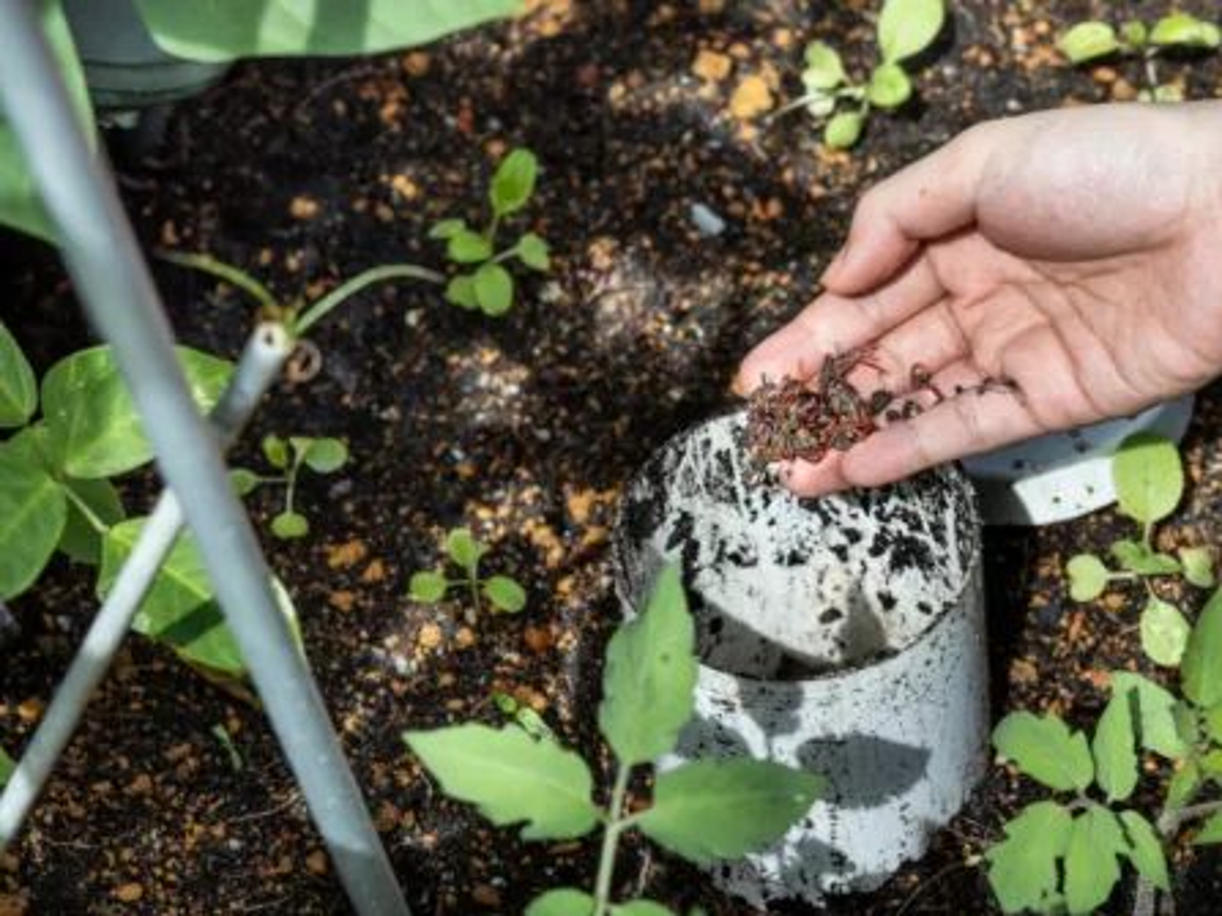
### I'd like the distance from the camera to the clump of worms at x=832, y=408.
0.83m, roughly.

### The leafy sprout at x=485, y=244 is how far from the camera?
0.90m, roughly.

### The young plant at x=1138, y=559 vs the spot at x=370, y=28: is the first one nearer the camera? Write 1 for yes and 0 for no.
0

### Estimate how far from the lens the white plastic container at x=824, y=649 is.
0.86m from the camera.

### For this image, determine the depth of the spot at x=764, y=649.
0.86m or so.

